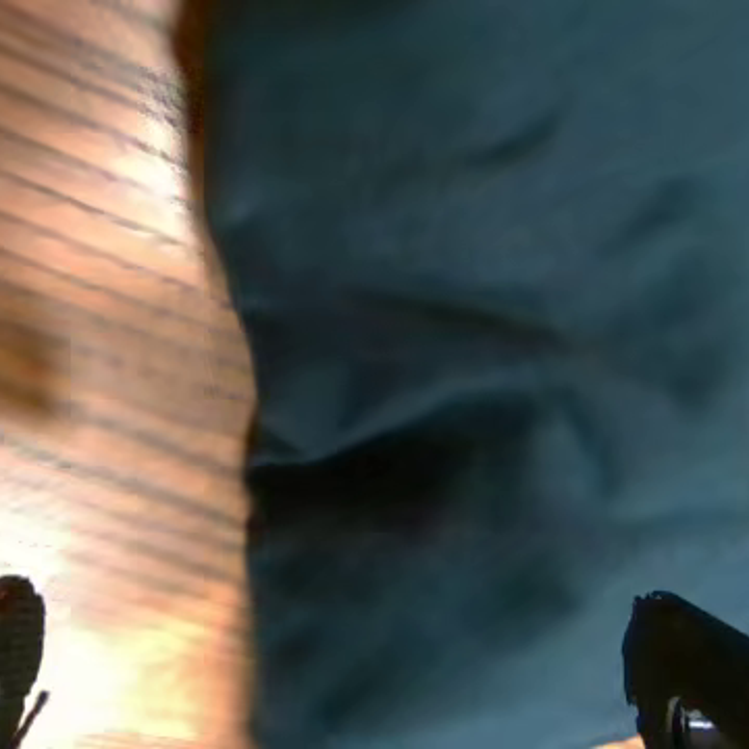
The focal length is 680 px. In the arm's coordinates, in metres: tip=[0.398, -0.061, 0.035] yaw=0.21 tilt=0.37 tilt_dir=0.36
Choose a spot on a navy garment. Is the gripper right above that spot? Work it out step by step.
Navy garment: pixel (608, 221)
Where the gripper would land: (259, 473)
Error right in the image: about 0.057 m
Error up in the image: about 0.048 m
Image right, in the arm's axes = (cos(yaw), sin(yaw)) = (cos(0.21), sin(0.21)) = (0.978, 0.208)
Image up, in the arm's axes = (-sin(yaw), cos(yaw)) = (-0.208, 0.978)
Move = error right * image right + error up * image up = 0.057 * (0.978, 0.208) + 0.048 * (-0.208, 0.978) = (0.046, 0.059) m
Target = tip + move = (0.398, -0.061) + (0.046, 0.059) = (0.444, -0.002) m
Distance to move = sqrt(0.046^2 + 0.059^2) = 0.075 m
Lined up (within 0.02 m)? 0.075 >= 0.02, so no
